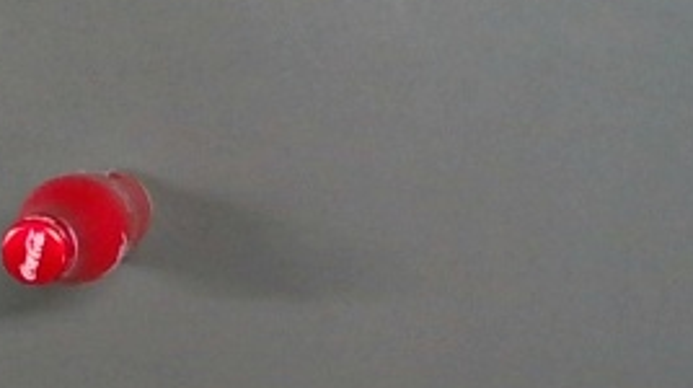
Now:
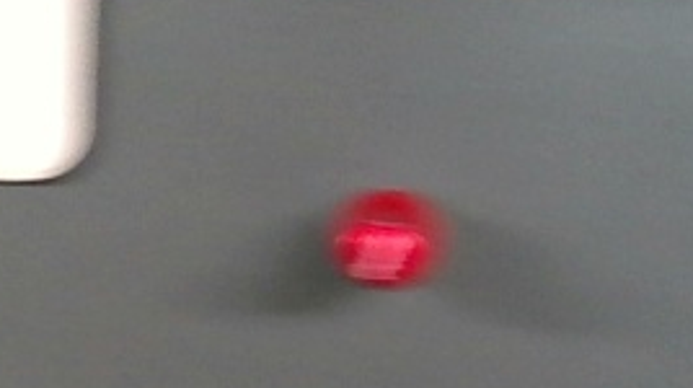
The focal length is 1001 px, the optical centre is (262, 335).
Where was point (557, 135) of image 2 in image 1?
[259, 96]
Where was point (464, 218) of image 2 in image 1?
[177, 194]
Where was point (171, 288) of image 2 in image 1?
out of view
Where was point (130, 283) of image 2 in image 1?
out of view
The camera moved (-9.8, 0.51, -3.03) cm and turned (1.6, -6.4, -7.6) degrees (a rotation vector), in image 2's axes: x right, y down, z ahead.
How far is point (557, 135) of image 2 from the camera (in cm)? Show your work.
Same point in image 1: (259, 96)
Lens distortion: small
Corrected for the turn = (259, 96) rotated by (-1.6, 6.4, 7.6) degrees = (401, 133)
Shift in x = 401 - 557 = -156 px
Pixels from centre = 401 - 262 = 139 px
Depth = (focal length * move right - pixels from centre * move ahead) / shift = (1001 * (-9.8) - 139 * (-3.03)) / (-156) = (-9809.8 - (-421.17)) / (-156) = -9388.63 / (-156) = 60.2 cm
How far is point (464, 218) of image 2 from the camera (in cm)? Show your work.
Same point in image 1: (177, 194)
Lens distortion: small
Corrected for the turn = (177, 194) rotated by (-1.6, 6.4, 7.6) degrees = (306, 220)
Shift in x = 306 - 464 = -158 px
Pixels from centre = 306 - 262 = 44 px
Depth = (focal length * move right - pixels from centre * move ahead) / shift = (1001 * (-9.8) - 44 * (-3.03)) / (-158) = (-9809.8 - (-133.32)) / (-158) = -9676.48 / (-158) = 61.2 cm
